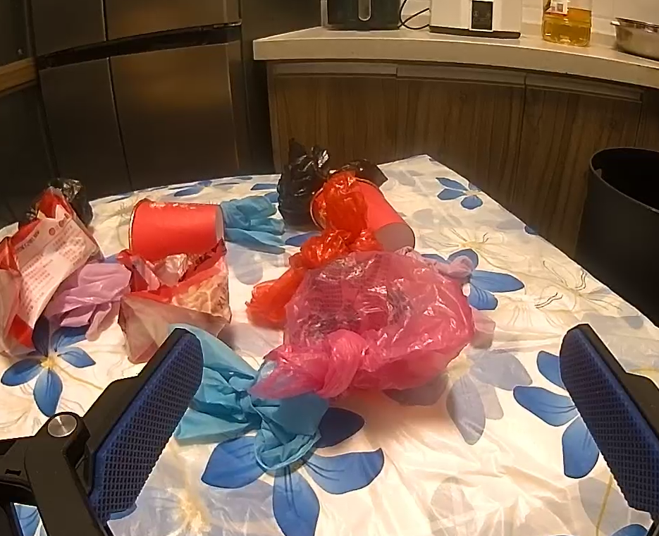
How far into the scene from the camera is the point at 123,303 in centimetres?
28.5

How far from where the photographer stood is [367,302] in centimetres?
25.9

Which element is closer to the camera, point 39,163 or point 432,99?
point 432,99

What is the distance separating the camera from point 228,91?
89.9 cm

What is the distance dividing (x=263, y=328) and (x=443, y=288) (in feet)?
0.500

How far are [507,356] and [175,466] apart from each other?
238 mm

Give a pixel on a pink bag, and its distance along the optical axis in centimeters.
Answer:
(381,324), 24.8 centimeters

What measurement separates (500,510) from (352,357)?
0.127 m

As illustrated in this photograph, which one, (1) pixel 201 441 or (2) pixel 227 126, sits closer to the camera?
(1) pixel 201 441

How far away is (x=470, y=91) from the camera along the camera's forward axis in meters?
0.882

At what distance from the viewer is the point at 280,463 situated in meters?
0.235

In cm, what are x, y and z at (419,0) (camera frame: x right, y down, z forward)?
(25.4, -79.4, 110.5)

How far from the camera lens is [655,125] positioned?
0.784 meters

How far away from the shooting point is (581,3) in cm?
93.8

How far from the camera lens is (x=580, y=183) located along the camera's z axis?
0.926 metres

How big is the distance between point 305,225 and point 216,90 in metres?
0.605

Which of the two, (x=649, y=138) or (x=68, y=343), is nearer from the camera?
(x=68, y=343)

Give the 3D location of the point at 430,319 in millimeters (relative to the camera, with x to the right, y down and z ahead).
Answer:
(56, 29, 239)
